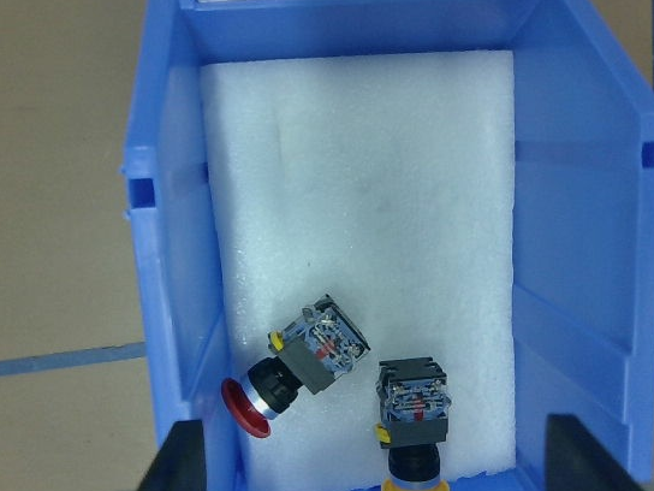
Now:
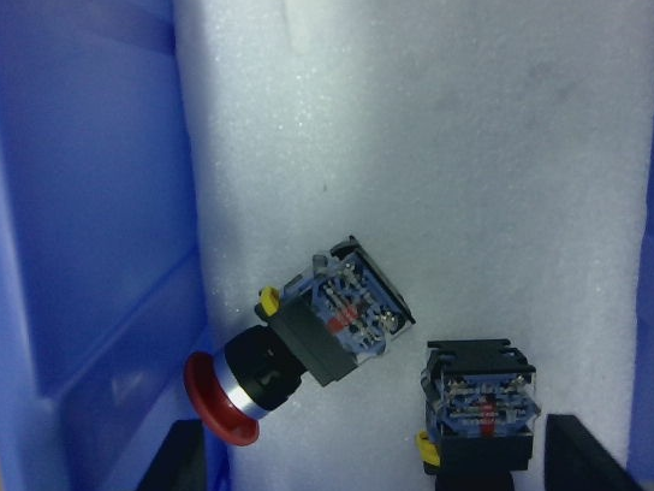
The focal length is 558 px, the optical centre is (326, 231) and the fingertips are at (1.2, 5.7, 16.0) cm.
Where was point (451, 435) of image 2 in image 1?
[396, 421]
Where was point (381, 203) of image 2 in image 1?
[345, 272]
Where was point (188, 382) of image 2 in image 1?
[225, 396]
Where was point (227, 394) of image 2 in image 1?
[253, 403]
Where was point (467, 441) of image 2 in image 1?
[406, 424]
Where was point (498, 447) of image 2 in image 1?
[426, 427]
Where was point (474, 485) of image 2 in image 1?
[412, 454]
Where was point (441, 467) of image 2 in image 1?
[391, 443]
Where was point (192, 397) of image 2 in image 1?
[229, 406]
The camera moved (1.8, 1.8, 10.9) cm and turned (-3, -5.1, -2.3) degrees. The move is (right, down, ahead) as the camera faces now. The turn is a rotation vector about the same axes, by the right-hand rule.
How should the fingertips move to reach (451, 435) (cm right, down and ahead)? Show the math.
Same point in image 1: (396, 421)
Lens distortion: small
Without the rotation = (396, 421) rotated by (3, 5.1, 2.3) degrees = (438, 395)
Parallax in y = 395 − 435 = -40 px
Pixels from centre = 395 − 231 = 164 px
Depth = (focal length × move down − pixels from centre × move ahead) ÷ parallax = (558 × 1.8 − 164 × 10.9) ÷ (-40) = (1004.4 − 1787.6) ÷ (-40) = -783.2 ÷ (-40) = 19.6 cm
Right of the camera = (x − centre x) × depth ÷ focal length = (451 − 326) × 19.6 ÷ 558 = 4.4 cm
Down from the camera = (y − centre y) × depth ÷ focal length = (435 − 231) × 19.6 ÷ 558 = 7.2 cm
Offset = (right, down, depth) − fingertips = (4.4, 7.2, 19.6) − (1.2, 5.7, 16.0) = (3.2, 1.5, 3.6) cm
If I closed now, would that point be between the fingertips? no
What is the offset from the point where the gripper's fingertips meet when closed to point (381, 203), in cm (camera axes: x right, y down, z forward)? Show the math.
Same point in image 1: (345, 272)
Lens distortion: small
Without the rotation = (345, 272) rotated by (3, 5.1, 2.3) degrees = (394, 245)
Parallax in y = 245 − 203 = 42 px
Pixels from centre = 245 − 231 = 14 px
Depth = (focal length × move down − pixels from centre × move ahead) ÷ parallax = (558 × 1.8 − 14 × 10.9) ÷ 42 = (1004.4 − 152.6) ÷ 42 = 851.8 ÷ 42 = 20.3 cm
Right of the camera = (x − centre x) × depth ÷ focal length = (381 − 326) × 20.3 ÷ 558 = 2.0 cm
Down from the camera = (y − centre y) × depth ÷ focal length = (203 − 231) × 20.3 ÷ 558 = -1.0 cm
Offset = (right, down, depth) − fingertips = (2.0, -1.0, 20.3) − (1.2, 5.7, 16.0) = (0.8, -6.7, 4.3) cm
If I closed now, would that point be between the fingertips? no
